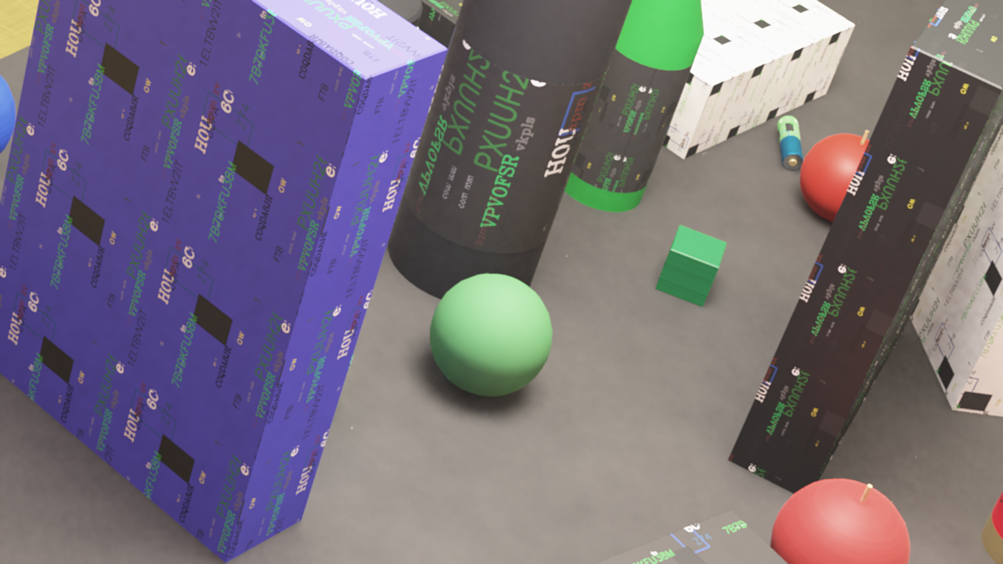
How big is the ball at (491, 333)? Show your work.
Actual size ≈ 6.5 cm
Endpoints: (491, 274), (491, 396)
Apparent size = 396 − 274 = 122 px
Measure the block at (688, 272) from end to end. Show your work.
Actual size ≈ 4.2 cm
Endpoints: (679, 298), (703, 234)
Apparent size = √((703 − 679)² + (298 − 234)²) = 68 px
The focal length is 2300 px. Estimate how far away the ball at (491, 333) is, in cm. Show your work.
Distance from the camera = focal length × actual size ÷ apparent size = 2300 × 6.5 ÷ 122 = 122.5 cm
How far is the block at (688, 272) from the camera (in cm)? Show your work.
Distance from the camera = focal length × actual size ÷ apparent size = 2300 × 4.2 ÷ 68 = 142.1 cm
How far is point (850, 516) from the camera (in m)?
1.162
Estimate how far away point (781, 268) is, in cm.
145.7
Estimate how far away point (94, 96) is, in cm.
105.5
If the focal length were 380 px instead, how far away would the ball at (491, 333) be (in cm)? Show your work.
Distance from the camera = focal length × actual size ÷ apparent size = 380 × 6.5 ÷ 122 = 20.2 cm
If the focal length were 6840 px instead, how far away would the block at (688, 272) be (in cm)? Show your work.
Distance from the camera = focal length × actual size ÷ apparent size = 6840 × 4.2 ÷ 68 = 422.5 cm
